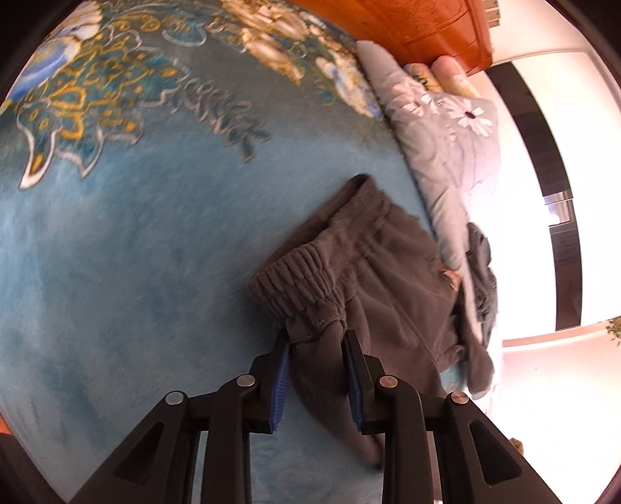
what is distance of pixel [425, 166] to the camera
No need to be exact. Approximately 17 inches.
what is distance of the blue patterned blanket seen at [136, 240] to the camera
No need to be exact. Approximately 4 inches.
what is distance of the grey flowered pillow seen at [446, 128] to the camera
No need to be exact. Approximately 23 inches.
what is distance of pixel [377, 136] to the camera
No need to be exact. Approximately 15 inches.
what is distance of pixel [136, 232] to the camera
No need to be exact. Approximately 4 inches.
